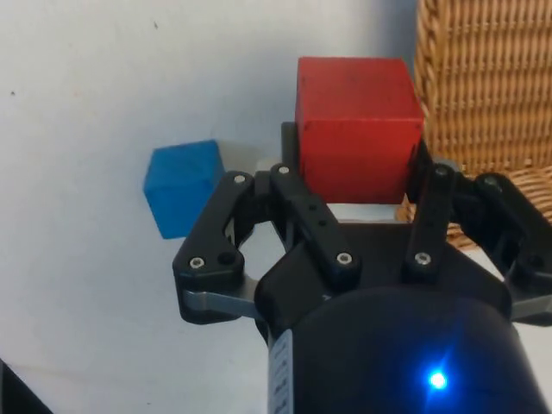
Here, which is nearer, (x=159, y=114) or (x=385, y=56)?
(x=385, y=56)

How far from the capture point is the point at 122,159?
40.1 centimetres

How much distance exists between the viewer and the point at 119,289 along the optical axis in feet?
1.63

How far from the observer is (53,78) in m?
0.36

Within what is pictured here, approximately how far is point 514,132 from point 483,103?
35 millimetres

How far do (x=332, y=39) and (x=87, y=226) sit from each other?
0.25 m

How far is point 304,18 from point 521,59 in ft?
0.46

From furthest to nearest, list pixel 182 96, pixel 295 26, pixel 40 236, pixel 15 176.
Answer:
pixel 40 236, pixel 15 176, pixel 182 96, pixel 295 26

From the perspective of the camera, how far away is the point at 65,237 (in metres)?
0.45

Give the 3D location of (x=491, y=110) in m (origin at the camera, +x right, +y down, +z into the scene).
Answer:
(0.146, -0.073, 0.363)

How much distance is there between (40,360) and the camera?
0.57 metres

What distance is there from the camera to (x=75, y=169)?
40.6 centimetres

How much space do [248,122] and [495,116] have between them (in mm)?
173

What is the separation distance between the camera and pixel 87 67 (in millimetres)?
352

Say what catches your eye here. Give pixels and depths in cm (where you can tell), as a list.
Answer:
- wicker wall (484, 77): 34.8 cm
- red block (358, 129)

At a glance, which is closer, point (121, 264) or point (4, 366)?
point (121, 264)

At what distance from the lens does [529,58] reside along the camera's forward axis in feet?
1.12

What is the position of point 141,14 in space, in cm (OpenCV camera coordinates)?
(-8.5, -12.6, 33.0)
